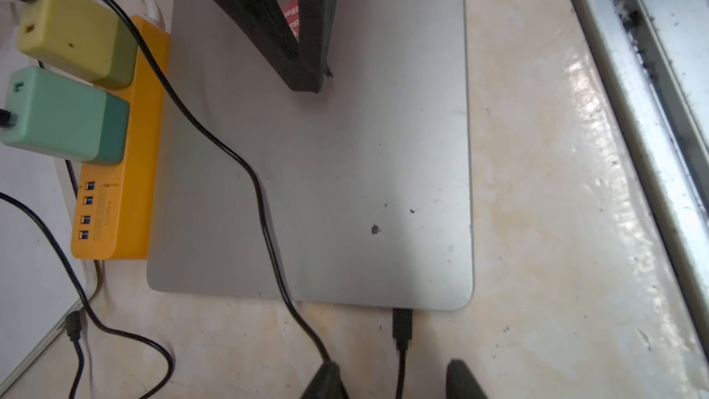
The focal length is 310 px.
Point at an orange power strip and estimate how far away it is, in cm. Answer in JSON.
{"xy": [117, 189], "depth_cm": 19.4}
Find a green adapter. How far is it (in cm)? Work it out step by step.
Location: (68, 120)
Endpoints: (57, 156), (75, 80)
Size in the image = sqrt((75 - 57)**2 + (156 - 80)**2) = 78 px
Physical size ~ 4.2 cm
Distance from the camera = focal length * physical size / size in the image = 310 * 4.2 / 78 = 16.7 cm
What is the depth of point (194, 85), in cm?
20.2
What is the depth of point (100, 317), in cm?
23.2
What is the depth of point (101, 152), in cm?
18.7
